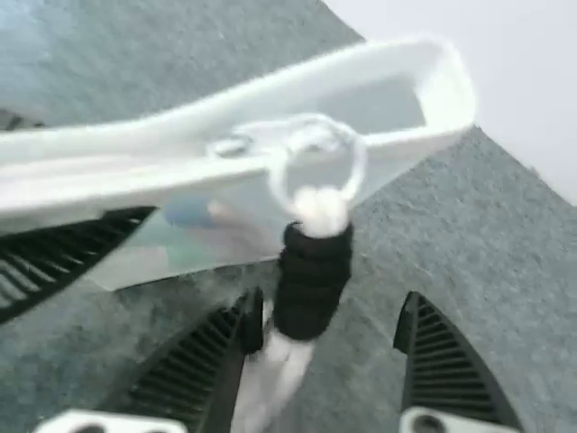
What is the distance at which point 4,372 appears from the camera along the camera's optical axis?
235mm

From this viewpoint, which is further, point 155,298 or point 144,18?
point 144,18

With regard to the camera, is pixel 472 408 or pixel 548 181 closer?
pixel 472 408

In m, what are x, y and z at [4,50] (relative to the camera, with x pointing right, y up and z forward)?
(-0.255, 0.145, 0.351)

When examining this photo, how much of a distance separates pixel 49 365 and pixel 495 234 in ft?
1.24

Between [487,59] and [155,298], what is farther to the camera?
[487,59]

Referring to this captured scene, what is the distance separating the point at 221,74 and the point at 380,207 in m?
0.20

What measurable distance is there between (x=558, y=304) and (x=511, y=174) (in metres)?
0.14

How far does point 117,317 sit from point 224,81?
243mm

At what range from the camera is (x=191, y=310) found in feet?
0.93

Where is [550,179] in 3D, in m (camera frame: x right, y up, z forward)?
(0.278, 0.042, 0.448)

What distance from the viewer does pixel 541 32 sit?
0.38m

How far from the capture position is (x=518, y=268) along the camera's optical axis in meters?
0.38

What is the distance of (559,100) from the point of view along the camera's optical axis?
15.87 inches

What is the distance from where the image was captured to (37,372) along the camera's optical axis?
240mm

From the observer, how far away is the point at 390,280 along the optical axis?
1.110 ft

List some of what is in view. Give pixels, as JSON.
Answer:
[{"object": "metal ring", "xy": [316, 167]}]

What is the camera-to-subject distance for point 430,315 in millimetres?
116
